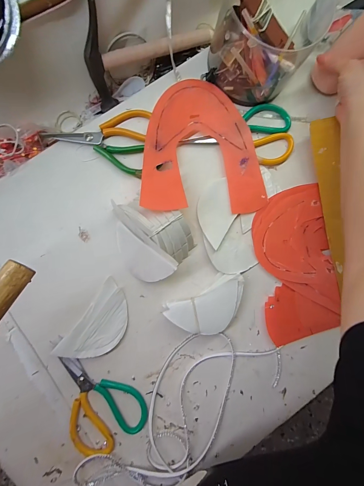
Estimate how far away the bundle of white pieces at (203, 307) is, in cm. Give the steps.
Opposite edges: (165, 317), (243, 278)
Actual size: about 14.0 cm
Apparent size = sqrt((243 - 165)^2 + (317 - 278)^2) = 87 px
Focal length: about 240 px
Depth = focal length * actual size / apparent size = 240 * 14.0 / 87 = 38.6 cm
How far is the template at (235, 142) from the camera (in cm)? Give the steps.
Opposite edges: (186, 79), (186, 208)
Actual size: about 20.0 cm
Apparent size = 208 - 79 = 129 px
Depth = focal length * actual size / apparent size = 240 * 20.0 / 129 = 37.2 cm
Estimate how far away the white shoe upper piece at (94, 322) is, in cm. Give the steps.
Opposite edges: (114, 279), (55, 355)
Actual size: about 15.3 cm
Apparent size = sqrt((114 - 55)^2 + (355 - 279)^2) = 96 px
Depth = focal length * actual size / apparent size = 240 * 15.3 / 96 = 38.2 cm
